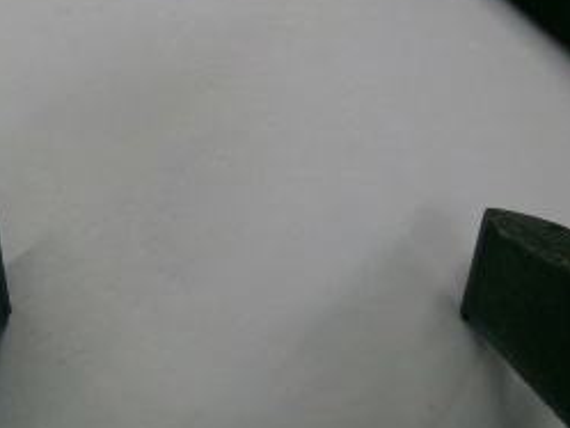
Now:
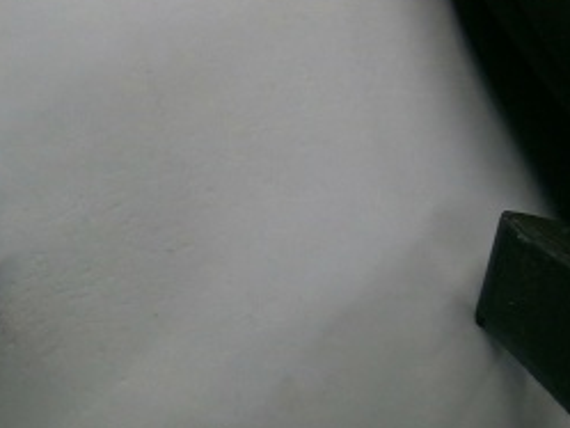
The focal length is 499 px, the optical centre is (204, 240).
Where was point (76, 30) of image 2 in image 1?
out of view
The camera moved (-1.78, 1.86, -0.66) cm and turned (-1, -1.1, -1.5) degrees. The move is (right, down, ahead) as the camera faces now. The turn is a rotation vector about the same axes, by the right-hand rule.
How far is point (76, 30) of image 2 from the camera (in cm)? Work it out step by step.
Match in image 1: out of view, so can't triangulate
Depth ≈ 12.4 cm
